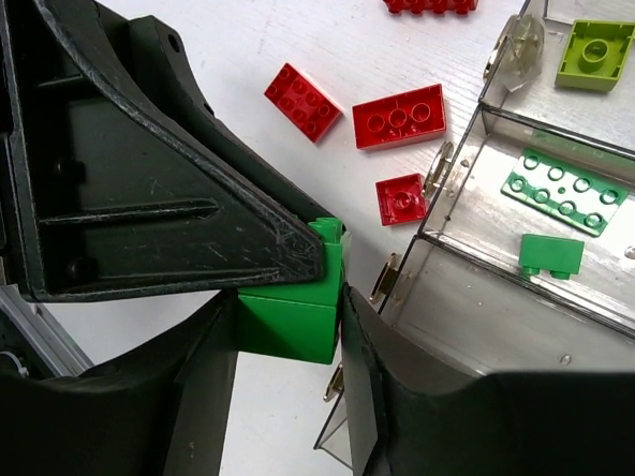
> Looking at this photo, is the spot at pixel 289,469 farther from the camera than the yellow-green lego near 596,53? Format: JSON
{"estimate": true}
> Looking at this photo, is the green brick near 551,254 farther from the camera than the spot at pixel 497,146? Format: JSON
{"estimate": false}
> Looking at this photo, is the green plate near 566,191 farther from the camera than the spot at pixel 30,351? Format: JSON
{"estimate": false}
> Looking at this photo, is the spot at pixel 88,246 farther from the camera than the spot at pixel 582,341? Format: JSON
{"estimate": false}
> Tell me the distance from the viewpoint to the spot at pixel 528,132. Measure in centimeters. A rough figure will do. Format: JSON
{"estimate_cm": 24}
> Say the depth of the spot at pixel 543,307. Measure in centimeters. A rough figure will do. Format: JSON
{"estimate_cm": 28}
